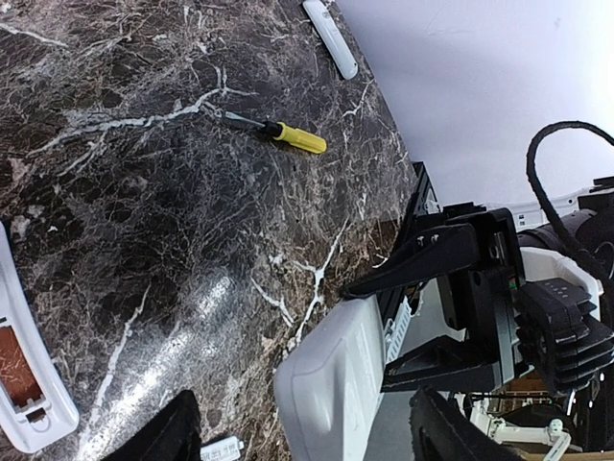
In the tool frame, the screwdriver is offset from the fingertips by 24 mm to the left, 51 mm up and 268 mm forward.
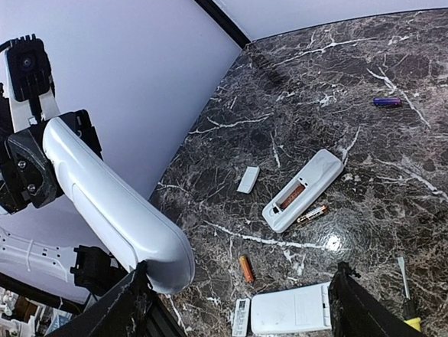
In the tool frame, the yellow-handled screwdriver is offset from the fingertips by 163 mm to the right, 126 mm down and 34 mm forward.
